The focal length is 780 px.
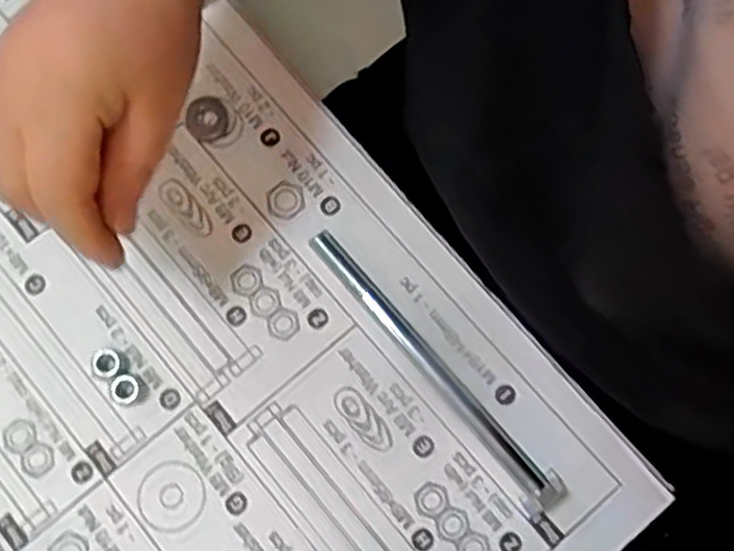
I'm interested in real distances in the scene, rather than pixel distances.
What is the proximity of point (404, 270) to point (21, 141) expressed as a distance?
0.550 ft

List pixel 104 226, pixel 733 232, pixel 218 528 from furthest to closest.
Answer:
pixel 218 528, pixel 104 226, pixel 733 232

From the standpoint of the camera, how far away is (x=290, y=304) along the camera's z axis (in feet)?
1.14

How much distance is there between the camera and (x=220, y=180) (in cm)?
35.9

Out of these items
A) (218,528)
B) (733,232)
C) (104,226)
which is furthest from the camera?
(218,528)

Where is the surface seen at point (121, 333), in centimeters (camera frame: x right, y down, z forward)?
(-10.9, 2.6, 34.5)

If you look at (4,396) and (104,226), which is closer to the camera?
(104,226)

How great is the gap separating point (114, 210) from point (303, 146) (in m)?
0.11

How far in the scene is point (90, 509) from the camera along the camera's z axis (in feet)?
1.08

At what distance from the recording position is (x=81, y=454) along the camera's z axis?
334 mm

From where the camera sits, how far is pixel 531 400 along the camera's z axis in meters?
0.34

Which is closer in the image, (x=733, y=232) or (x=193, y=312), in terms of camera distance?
(x=733, y=232)

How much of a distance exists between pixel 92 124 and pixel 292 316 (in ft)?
0.42

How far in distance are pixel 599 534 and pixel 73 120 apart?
25.7cm

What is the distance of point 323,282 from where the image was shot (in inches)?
13.77

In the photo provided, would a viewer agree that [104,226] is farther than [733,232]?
Yes

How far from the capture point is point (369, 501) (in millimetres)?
328

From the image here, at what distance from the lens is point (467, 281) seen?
13.82 inches

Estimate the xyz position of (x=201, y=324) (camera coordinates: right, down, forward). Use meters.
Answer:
(-0.074, 0.022, 0.346)

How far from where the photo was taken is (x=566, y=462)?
0.33 meters

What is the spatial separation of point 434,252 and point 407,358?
0.05 metres

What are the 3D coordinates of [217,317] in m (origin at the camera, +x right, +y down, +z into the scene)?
(-0.067, 0.019, 0.347)

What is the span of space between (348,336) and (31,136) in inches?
6.08
